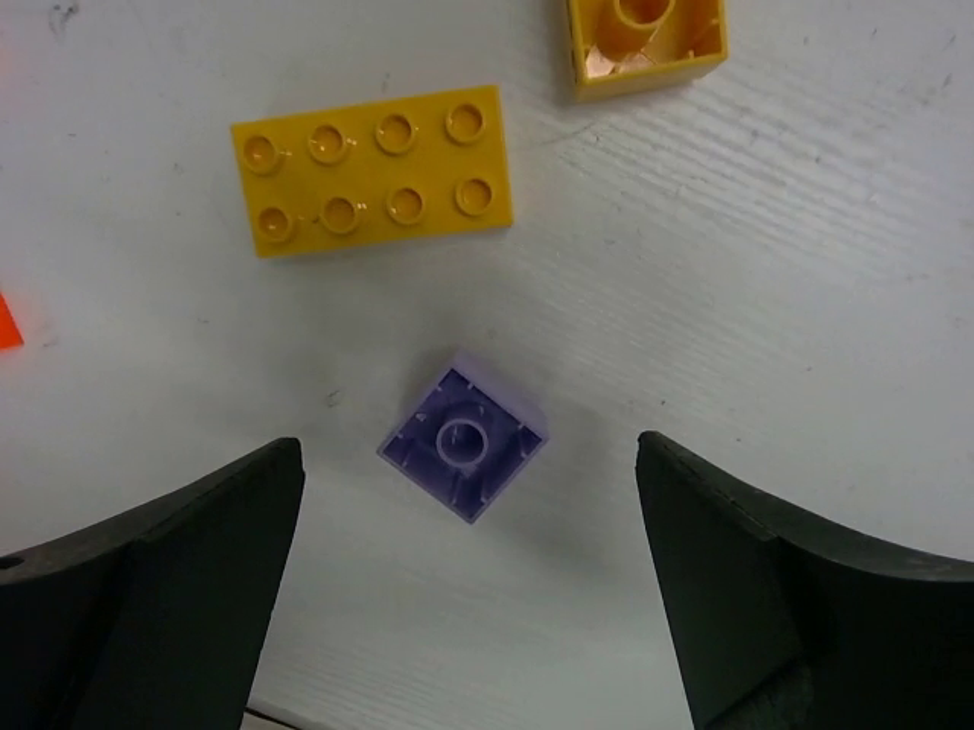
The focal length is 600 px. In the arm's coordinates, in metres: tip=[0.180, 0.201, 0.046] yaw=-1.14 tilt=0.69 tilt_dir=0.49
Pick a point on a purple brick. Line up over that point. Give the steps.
Purple brick: at (472, 432)
Where the gripper would land: (470, 442)
Error right in the picture ≈ 0.001 m
Error up in the picture ≈ 0.002 m
Picture right, in the arm's axes = (cos(yaw), sin(yaw)) = (cos(-1.14), sin(-1.14)) = (0.418, -0.909)
Picture up, in the arm's axes = (-sin(yaw), cos(yaw)) = (0.909, 0.418)
Move = error right × picture right + error up × picture up = 0.001 × (0.418, -0.909) + 0.002 × (0.909, 0.418) = (0.002, 0.000) m
New position = tip + move = (0.180, 0.201) + (0.002, 0.000) = (0.182, 0.201) m
Length of the move = √(0.002² + 0.000²) = 0.002 m
Already lined up (within 0.02 m)? 0.002 < 0.02, so yes
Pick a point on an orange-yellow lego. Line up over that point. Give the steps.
Orange-yellow lego: at (404, 168)
Where the gripper would land: (470, 442)
Error right in the picture ≈ -0.014 m
Error up in the picture ≈ 0.067 m
Picture right, in the arm's axes = (cos(yaw), sin(yaw)) = (cos(-1.14), sin(-1.14)) = (0.418, -0.909)
Picture up, in the arm's axes = (-sin(yaw), cos(yaw)) = (0.909, 0.418)
Move = error right × picture right + error up × picture up = -0.014 × (0.418, -0.909) + 0.067 × (0.909, 0.418) = (0.055, 0.041) m
New position = tip + move = (0.180, 0.201) + (0.055, 0.041) = (0.235, 0.242) m
Length of the move = √(0.055² + 0.041²) = 0.069 m
Already lined up (within 0.02 m)? 0.069 ≥ 0.02, so no
